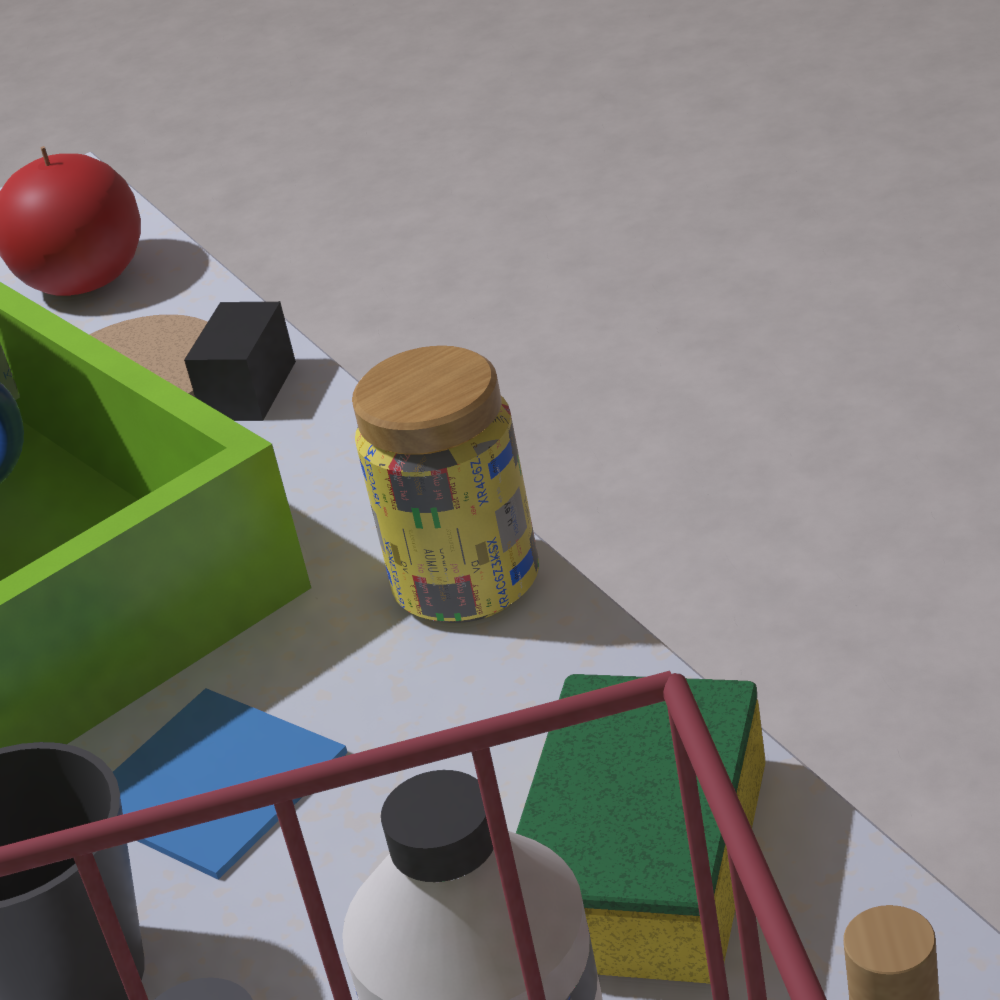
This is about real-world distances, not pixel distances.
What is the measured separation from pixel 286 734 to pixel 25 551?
0.20 meters

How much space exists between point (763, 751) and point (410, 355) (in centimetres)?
21.3

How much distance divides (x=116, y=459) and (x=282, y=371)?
10.6 centimetres

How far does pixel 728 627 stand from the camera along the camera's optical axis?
6.525 ft

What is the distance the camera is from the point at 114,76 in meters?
3.23

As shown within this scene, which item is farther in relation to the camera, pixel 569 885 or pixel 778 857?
pixel 778 857

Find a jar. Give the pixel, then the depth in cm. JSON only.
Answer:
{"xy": [445, 483], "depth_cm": 83.3}

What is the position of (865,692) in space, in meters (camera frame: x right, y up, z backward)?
(0.318, -0.168, -1.889)

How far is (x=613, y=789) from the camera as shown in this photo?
73.3 centimetres

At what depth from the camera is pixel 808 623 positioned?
6.481 ft

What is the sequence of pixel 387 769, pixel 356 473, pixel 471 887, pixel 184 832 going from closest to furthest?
pixel 387 769 → pixel 471 887 → pixel 184 832 → pixel 356 473

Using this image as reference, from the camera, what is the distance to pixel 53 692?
846 mm

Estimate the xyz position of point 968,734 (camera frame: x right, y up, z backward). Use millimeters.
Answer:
(394, -197, -1827)

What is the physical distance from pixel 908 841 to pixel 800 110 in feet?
4.27

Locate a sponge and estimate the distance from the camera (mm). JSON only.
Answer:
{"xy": [639, 825], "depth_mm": 718}

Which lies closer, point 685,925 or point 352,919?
point 352,919

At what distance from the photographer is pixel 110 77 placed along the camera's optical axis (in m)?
3.23

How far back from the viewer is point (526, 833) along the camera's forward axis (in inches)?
28.47

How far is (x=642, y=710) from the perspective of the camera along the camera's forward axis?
76.3 centimetres
